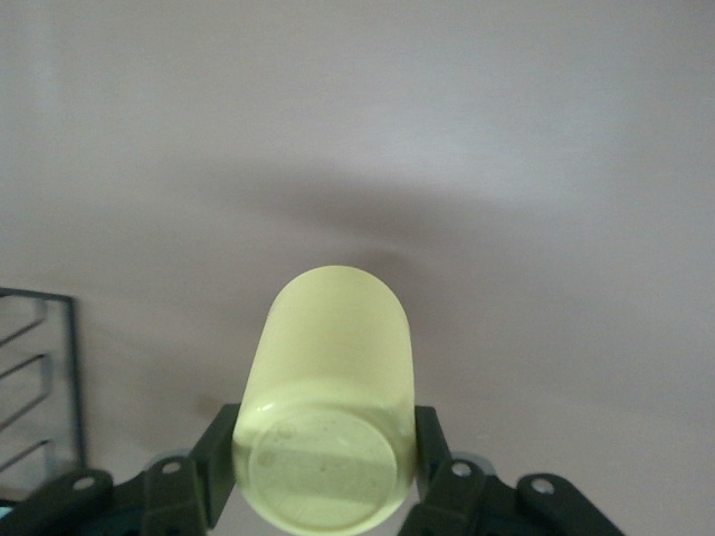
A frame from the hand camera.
The cup seen at [330, 391] and pixel [632, 503]: which of them is farther from the lens? -> pixel [632, 503]
Say the depth of pixel [326, 279]. [centimeters] Digits only. -> 18.8
depth of pixel [321, 118]
[centimeters] Digits only. -> 32.1
Distance of pixel [298, 116] from camera < 50 cm? Reply YES or NO. -> YES
please estimate depth for pixel [112, 212]
[centimeters] Digits only. -> 35.4
